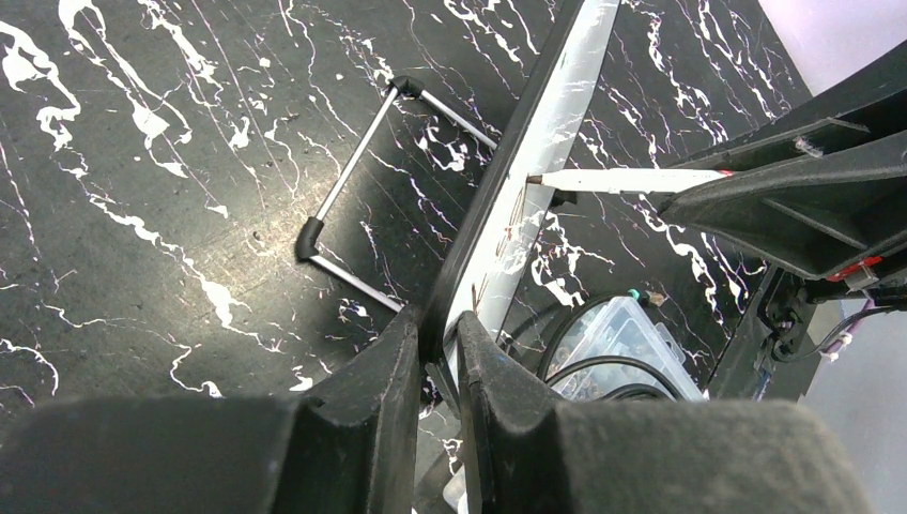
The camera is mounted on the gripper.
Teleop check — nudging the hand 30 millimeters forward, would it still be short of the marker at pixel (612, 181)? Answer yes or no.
yes
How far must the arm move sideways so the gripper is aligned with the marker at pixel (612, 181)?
68 millimeters right
